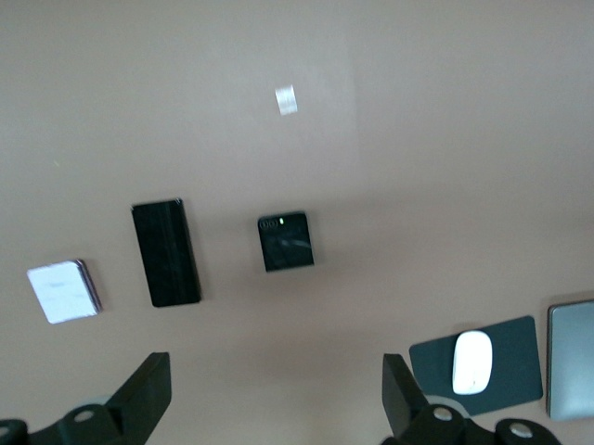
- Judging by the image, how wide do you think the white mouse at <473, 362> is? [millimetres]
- 62 millimetres
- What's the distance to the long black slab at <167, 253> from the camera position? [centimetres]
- 52.1 centimetres
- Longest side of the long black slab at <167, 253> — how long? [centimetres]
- 15.8 centimetres
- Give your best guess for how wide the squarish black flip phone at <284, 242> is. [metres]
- 0.070 metres
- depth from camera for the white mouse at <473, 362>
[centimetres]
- 56.9 centimetres
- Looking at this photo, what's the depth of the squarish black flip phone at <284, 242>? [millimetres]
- 526 millimetres
